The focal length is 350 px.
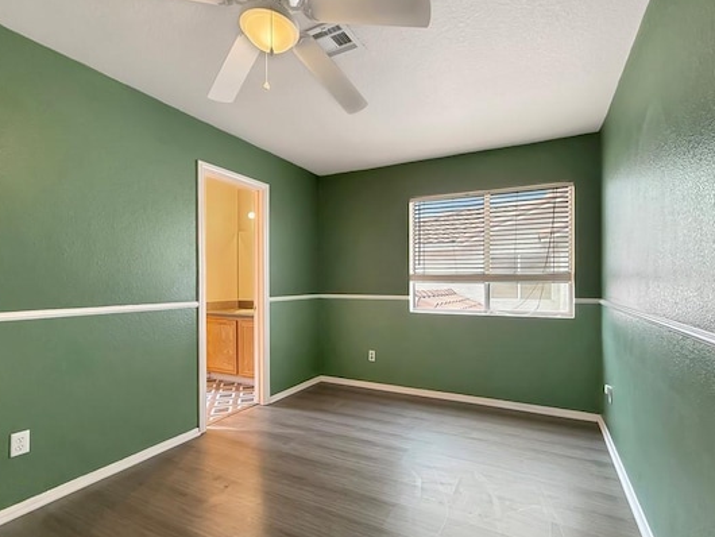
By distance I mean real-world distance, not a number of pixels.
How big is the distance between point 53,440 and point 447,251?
10.8 ft

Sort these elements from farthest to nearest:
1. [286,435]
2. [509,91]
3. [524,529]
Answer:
[286,435] > [509,91] > [524,529]

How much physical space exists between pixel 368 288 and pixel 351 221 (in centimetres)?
81

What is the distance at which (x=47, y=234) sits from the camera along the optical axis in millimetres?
2054

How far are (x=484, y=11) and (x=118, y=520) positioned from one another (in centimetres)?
306

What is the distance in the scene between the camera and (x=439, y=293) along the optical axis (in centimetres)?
368

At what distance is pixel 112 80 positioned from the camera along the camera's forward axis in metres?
2.39

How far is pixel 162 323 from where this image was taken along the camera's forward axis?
2606 millimetres

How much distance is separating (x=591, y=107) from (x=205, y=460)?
372 centimetres

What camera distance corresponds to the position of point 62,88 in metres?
2.15

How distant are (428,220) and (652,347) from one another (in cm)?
252

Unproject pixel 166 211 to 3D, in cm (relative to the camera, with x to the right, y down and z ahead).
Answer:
(-139, -41, 267)

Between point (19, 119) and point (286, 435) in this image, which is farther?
point (286, 435)

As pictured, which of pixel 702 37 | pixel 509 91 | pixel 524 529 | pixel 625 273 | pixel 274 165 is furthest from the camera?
pixel 274 165

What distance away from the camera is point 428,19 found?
1.25 metres

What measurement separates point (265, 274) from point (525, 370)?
2.70m

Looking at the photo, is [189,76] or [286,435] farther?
[286,435]

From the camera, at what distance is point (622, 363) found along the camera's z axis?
1967 mm

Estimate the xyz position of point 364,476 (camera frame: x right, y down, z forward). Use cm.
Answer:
(5, 131, 209)

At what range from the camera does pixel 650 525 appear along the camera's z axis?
55.5 inches

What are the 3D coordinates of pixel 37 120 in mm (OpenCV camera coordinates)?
(-1718, -786, 2042)

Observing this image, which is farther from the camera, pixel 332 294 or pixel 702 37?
pixel 332 294

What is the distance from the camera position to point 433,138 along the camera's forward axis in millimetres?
3139
